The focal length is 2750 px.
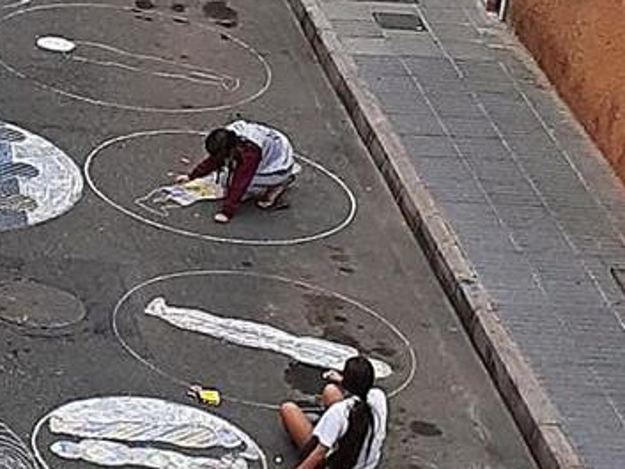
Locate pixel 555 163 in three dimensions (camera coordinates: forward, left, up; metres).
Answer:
(18.14, -1.58, 0.46)

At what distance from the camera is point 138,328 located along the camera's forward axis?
15.5 m

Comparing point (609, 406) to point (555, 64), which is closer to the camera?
point (609, 406)

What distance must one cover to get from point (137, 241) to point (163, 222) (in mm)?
370

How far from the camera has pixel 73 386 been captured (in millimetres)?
14774

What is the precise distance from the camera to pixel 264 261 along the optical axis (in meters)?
16.5

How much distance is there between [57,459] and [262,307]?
230 centimetres

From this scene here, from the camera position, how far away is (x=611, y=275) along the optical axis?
54.5 ft

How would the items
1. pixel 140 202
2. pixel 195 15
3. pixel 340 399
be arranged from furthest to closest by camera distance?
pixel 195 15 → pixel 140 202 → pixel 340 399

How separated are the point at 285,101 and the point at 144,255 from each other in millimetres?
3087

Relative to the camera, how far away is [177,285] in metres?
16.1

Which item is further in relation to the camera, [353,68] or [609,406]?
[353,68]

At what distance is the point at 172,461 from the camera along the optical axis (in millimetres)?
14190

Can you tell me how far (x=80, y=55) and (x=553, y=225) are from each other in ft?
13.0

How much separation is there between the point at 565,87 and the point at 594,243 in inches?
92.8

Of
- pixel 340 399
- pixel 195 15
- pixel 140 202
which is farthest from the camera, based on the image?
pixel 195 15

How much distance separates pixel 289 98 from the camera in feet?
63.2

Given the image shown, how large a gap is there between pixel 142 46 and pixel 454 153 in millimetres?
2790

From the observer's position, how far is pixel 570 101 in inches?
749

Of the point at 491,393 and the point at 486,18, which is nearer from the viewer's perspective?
the point at 491,393

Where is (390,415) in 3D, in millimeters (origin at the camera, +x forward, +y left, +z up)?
(15010, -419, -977)

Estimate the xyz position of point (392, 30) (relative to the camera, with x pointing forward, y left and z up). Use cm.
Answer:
(2017, -58, 149)

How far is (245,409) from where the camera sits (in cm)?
1481
